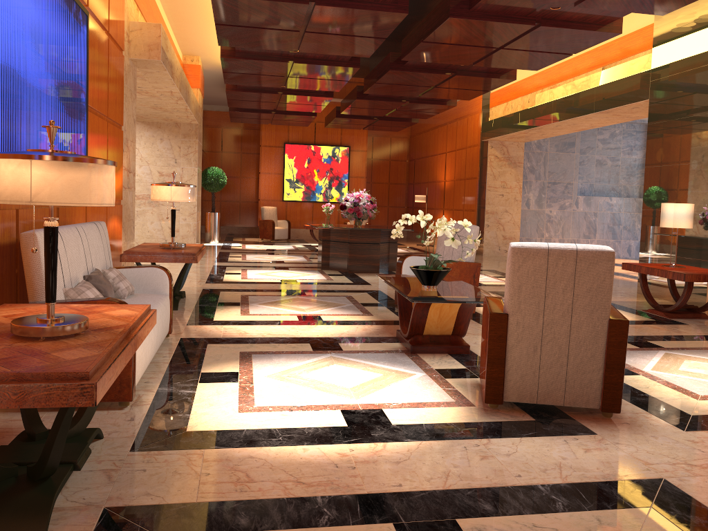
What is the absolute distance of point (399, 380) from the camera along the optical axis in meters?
3.99

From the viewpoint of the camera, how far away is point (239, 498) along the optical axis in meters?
2.35

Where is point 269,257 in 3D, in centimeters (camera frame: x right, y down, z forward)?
(-170, 33, 1229)

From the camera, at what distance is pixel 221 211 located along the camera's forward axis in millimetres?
20184

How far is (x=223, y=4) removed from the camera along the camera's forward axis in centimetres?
676

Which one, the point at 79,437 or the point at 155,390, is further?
the point at 155,390

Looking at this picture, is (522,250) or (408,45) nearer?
(522,250)

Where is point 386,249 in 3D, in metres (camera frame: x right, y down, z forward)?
(0.55, 0.14, 10.46)

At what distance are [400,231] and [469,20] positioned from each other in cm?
353

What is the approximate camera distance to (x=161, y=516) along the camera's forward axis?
2.19 meters

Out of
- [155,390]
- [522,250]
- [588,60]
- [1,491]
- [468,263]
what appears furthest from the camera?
[588,60]

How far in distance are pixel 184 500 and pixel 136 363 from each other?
1.28 metres

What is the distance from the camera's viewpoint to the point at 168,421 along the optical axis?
3124 mm

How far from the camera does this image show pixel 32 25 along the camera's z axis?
3610 millimetres

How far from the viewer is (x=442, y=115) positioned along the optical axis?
58.5 ft

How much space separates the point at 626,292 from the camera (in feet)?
29.0

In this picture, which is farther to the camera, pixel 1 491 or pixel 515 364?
pixel 515 364

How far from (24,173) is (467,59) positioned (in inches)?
303

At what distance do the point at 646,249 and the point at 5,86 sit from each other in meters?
8.02

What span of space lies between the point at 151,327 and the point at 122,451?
1.85 ft

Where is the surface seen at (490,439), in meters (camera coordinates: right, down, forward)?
(0.68, 0.98, 3.03)

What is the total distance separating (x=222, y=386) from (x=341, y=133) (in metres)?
15.4

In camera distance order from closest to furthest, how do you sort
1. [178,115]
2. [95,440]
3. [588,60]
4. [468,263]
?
[95,440]
[468,263]
[588,60]
[178,115]
